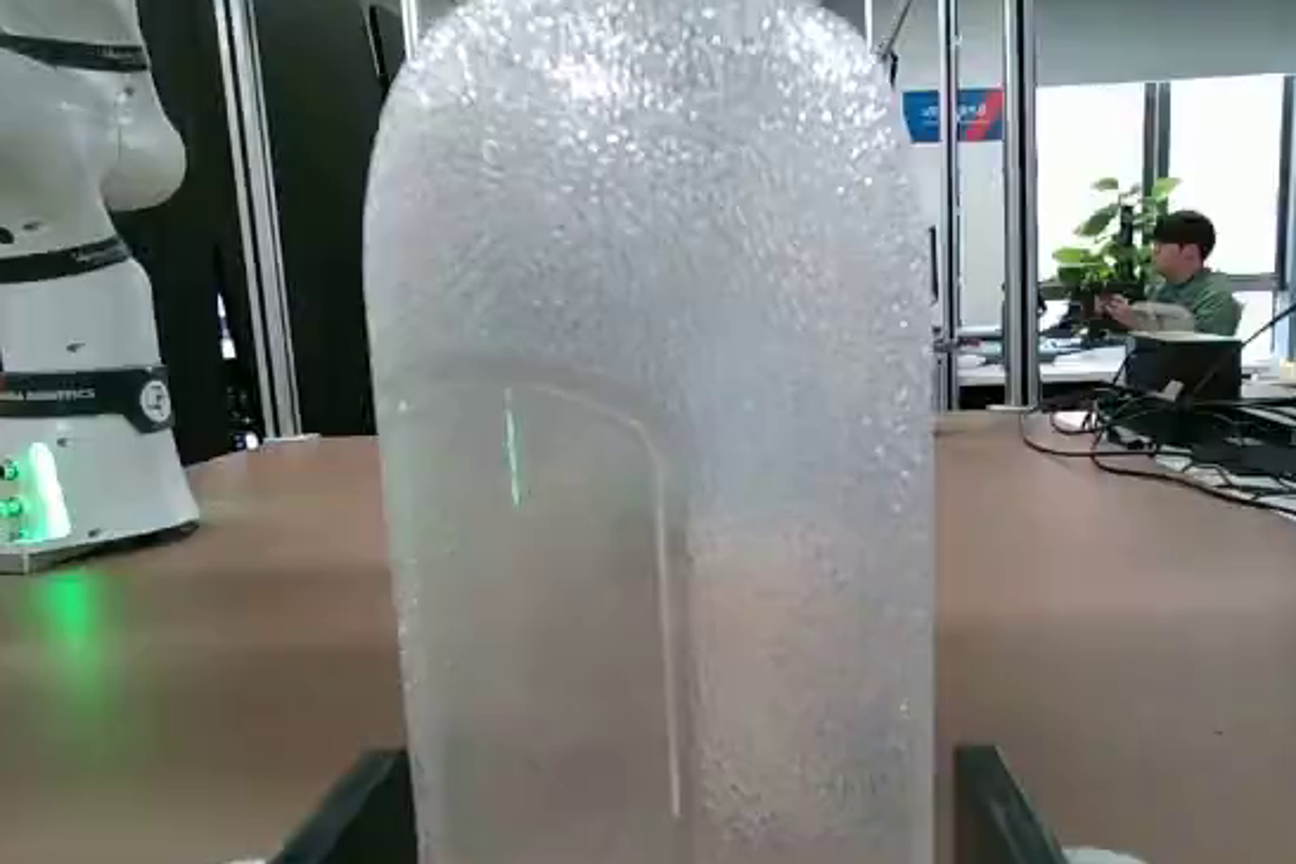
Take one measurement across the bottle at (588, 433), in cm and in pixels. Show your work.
Real span ≈ 7.9 cm
Opposite edges: (380, 433), (932, 433)
Span in the image = 932 - 380 = 552 px
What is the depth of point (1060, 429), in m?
1.18
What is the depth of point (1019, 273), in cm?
138.7
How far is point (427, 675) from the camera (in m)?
0.13
